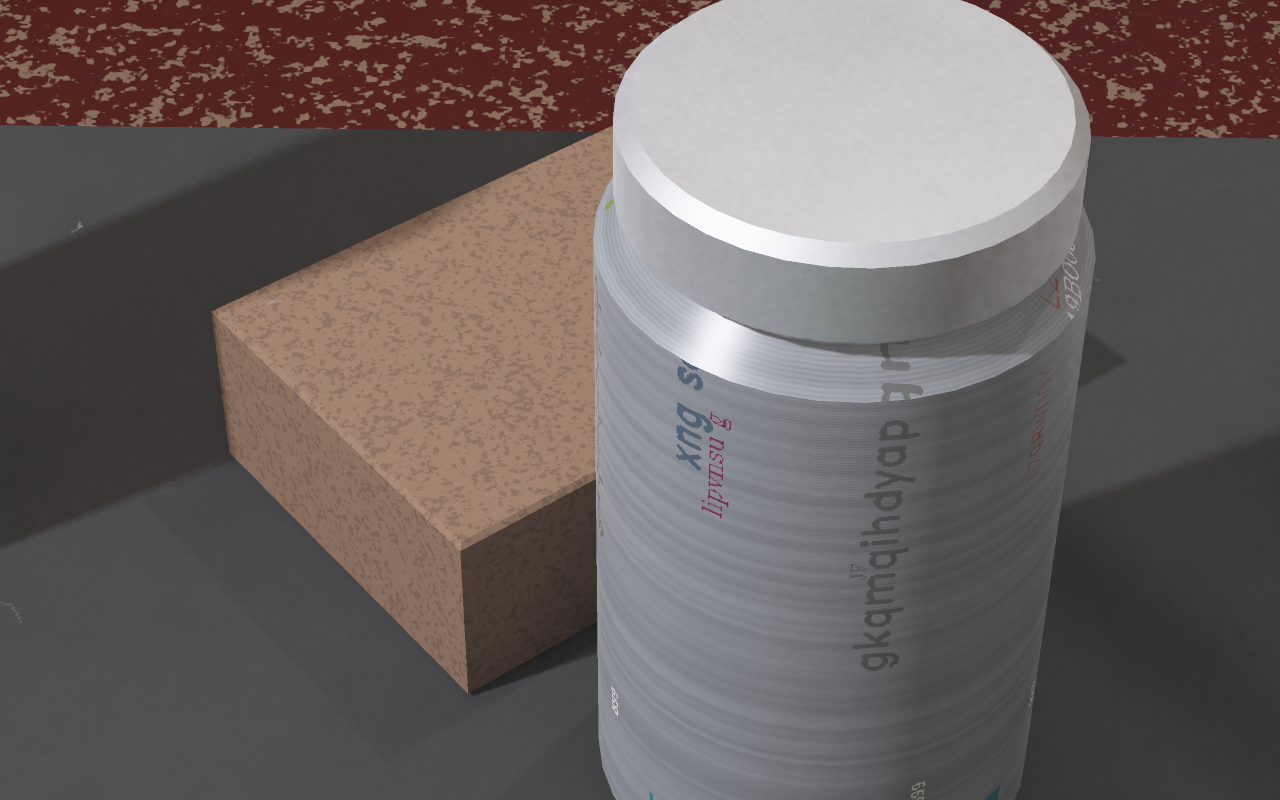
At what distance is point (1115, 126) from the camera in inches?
77.73

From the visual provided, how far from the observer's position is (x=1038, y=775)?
1.364 feet

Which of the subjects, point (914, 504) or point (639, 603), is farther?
point (639, 603)

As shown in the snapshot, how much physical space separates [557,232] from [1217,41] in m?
1.665

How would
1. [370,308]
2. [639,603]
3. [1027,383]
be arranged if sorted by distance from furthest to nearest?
[370,308] → [639,603] → [1027,383]

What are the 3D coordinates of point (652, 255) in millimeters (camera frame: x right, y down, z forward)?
(1, -17, 334)

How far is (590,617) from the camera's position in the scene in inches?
17.16

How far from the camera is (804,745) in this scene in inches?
14.53

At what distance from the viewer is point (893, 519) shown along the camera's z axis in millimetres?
342

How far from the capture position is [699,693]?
1.214 ft

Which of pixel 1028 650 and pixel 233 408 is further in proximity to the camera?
pixel 233 408

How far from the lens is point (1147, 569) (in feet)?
1.467

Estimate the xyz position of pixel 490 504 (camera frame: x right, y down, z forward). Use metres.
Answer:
(-0.022, 0.015, 0.412)

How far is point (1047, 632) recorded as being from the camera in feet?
1.434

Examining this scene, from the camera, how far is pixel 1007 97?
1.113 ft

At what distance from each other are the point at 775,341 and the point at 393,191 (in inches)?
7.89

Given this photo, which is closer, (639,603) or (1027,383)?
(1027,383)

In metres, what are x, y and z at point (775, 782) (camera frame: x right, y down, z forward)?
(0.018, 0.050, 0.375)

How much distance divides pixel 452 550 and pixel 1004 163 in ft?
0.379

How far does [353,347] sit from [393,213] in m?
0.080

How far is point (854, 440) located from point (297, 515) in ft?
0.474

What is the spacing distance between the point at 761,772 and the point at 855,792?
13 mm

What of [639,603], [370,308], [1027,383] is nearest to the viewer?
[1027,383]
